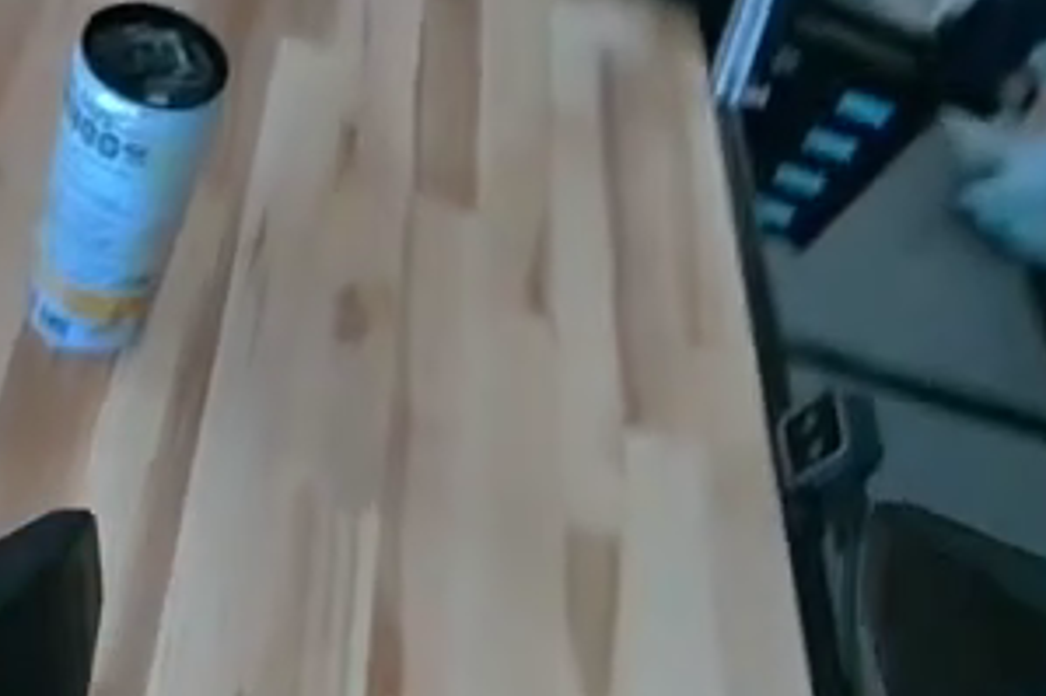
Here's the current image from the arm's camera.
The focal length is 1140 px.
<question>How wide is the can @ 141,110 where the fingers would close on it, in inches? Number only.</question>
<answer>2.1</answer>
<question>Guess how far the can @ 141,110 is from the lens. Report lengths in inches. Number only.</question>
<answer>15.5</answer>
